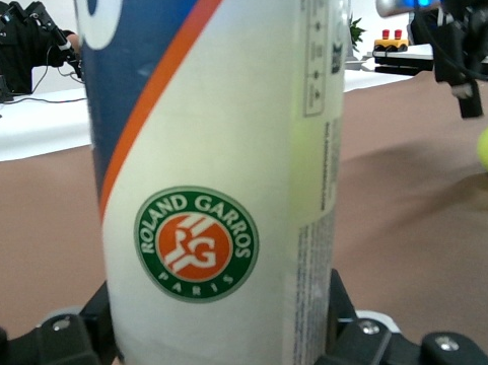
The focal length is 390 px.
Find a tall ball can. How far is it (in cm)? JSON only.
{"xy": [212, 13], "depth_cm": 7.5}
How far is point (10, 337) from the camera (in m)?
0.224
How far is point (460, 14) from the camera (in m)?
0.417
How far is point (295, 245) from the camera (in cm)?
9.5
